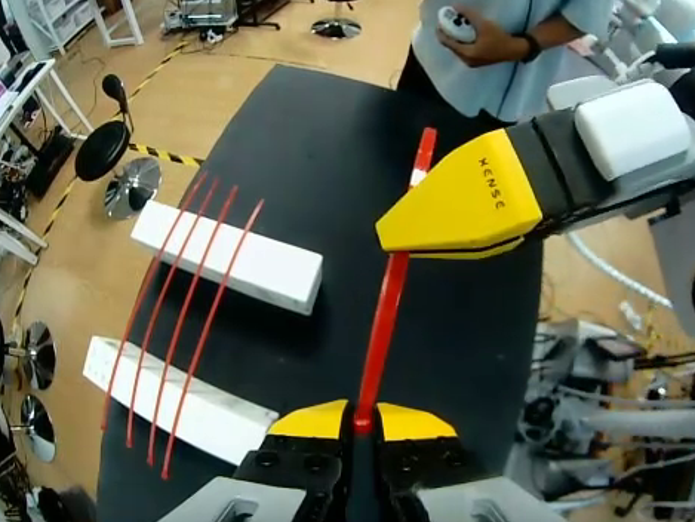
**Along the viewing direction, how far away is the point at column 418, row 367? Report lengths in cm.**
45.8 cm, roughly.

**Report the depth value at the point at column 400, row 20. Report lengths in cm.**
Estimated at 205.2 cm.

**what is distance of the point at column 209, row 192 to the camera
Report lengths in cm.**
52.4 cm.

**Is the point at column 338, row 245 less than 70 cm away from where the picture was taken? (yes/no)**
Yes.

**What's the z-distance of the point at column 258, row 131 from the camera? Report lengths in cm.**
57.6 cm or so.

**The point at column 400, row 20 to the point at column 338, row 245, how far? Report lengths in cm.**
I'd say 257.3 cm.

